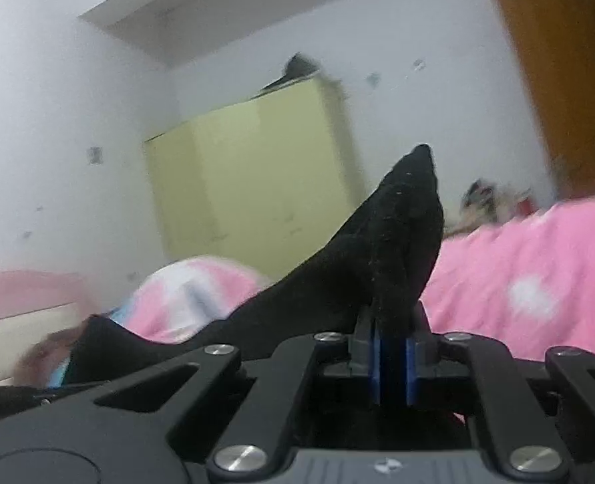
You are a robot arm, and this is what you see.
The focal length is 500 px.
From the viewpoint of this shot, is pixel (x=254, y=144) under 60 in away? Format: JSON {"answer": false}
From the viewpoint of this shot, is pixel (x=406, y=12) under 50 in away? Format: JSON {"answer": false}
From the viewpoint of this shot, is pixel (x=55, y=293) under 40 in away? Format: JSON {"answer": false}
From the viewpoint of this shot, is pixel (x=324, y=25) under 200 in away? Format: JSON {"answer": true}
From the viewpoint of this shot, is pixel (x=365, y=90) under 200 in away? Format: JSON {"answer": true}
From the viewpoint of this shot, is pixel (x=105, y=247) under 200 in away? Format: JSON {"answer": true}
